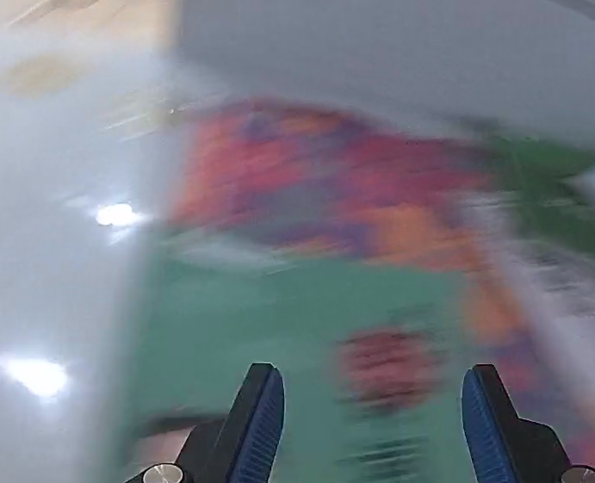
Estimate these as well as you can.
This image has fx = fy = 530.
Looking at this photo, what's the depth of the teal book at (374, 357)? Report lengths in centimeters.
Roughly 23.7 centimeters.
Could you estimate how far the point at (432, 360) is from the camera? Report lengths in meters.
It's about 0.244 meters away.
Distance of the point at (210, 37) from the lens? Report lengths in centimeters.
I'd say 49.9 centimeters.
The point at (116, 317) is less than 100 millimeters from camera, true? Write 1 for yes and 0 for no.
0
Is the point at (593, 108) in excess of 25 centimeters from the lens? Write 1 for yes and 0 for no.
1
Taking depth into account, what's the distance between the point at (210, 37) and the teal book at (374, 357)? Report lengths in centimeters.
It's about 38.7 centimeters.
